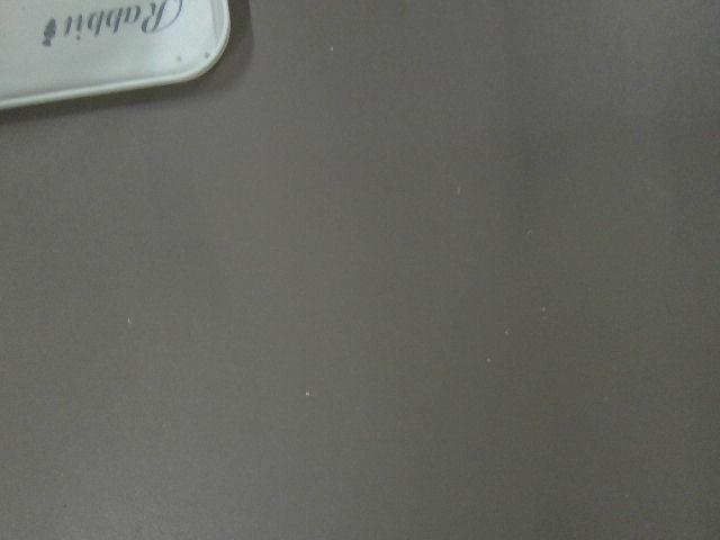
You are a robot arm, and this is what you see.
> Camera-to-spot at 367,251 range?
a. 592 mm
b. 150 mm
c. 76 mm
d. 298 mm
d
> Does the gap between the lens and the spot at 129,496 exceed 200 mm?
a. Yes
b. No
a
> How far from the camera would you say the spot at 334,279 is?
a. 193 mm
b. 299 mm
b
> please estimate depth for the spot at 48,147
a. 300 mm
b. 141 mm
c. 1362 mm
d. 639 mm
a
